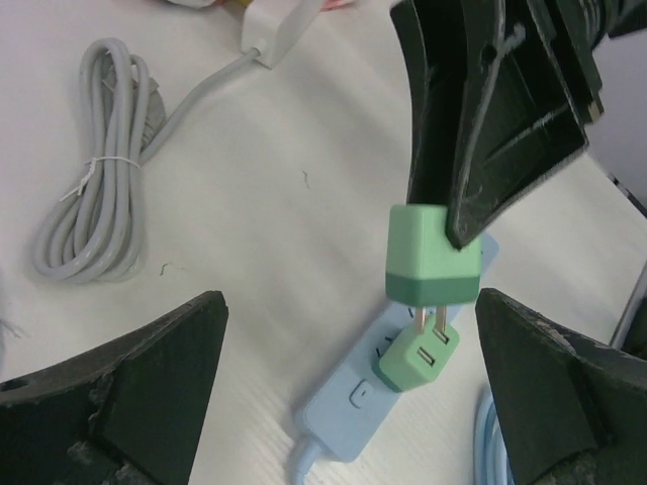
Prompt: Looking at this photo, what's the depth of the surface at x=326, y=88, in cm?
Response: 42.3 cm

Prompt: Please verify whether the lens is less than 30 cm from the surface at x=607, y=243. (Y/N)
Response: N

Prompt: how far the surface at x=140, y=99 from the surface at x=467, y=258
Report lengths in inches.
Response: 9.5 in

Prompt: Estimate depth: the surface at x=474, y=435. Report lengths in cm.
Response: 31.9 cm

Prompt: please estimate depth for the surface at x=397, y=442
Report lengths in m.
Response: 0.299 m

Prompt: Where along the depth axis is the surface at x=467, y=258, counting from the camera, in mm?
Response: 197 mm

